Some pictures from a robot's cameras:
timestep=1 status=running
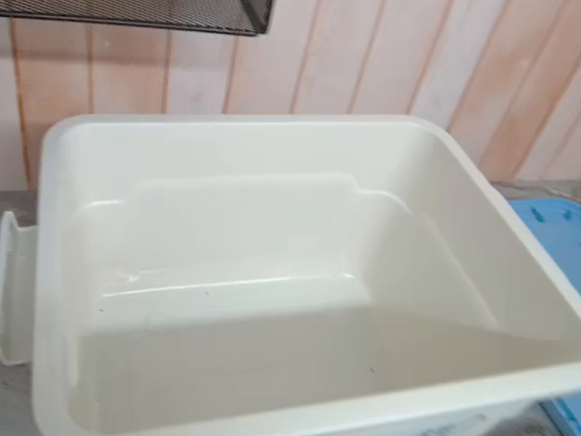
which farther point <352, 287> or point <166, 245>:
point <352, 287>
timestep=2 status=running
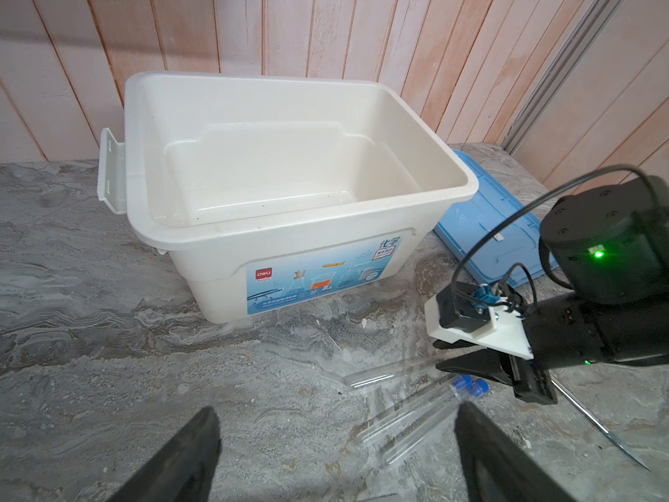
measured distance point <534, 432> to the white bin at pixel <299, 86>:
49.3 cm
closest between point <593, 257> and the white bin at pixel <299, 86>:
point <593, 257>
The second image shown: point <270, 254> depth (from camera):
24.9 cm
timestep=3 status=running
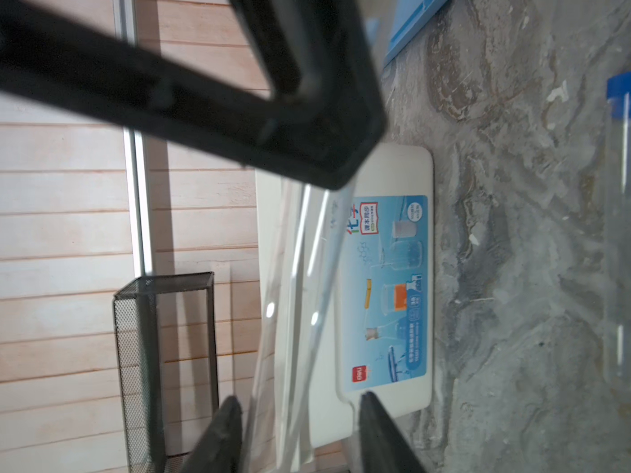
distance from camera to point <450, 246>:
31.2 cm
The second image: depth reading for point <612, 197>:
19.2 cm
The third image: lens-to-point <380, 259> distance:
30.3 cm
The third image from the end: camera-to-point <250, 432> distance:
23.5 cm
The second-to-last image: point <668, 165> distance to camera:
56.8 cm
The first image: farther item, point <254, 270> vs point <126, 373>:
point <254, 270>
